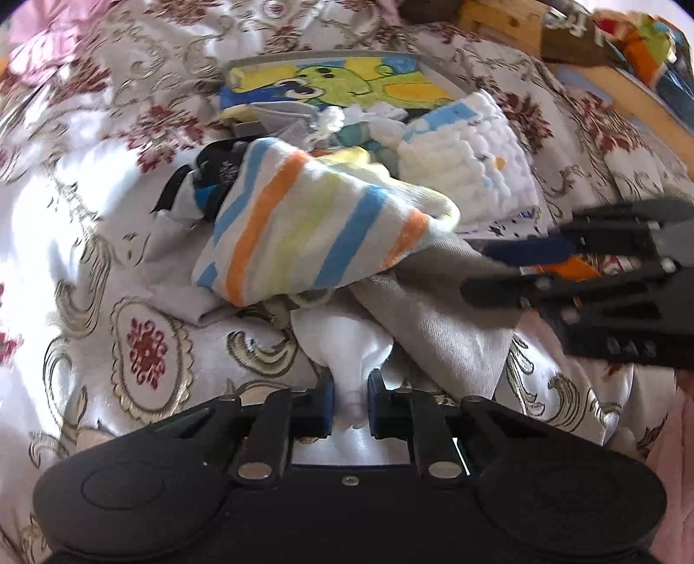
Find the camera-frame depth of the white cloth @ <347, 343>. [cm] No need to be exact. I'd say 15 cm.
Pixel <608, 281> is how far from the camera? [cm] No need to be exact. About 10 cm.
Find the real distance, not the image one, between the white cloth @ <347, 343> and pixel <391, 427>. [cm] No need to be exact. My estimate is 6 cm.
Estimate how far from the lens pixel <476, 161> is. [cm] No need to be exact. That's 23 cm.
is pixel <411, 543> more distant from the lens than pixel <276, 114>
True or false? False
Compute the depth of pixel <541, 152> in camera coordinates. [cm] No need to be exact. Around 37 cm.
